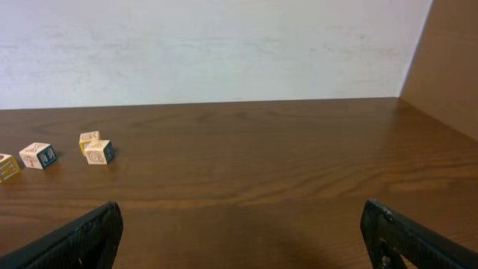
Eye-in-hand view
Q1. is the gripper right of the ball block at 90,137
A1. Yes

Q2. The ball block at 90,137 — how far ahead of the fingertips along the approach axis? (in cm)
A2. About 29.6cm

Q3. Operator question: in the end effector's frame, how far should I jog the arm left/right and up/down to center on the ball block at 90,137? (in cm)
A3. 25.1cm left, then 10.5cm down

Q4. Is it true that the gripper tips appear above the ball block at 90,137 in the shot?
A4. No

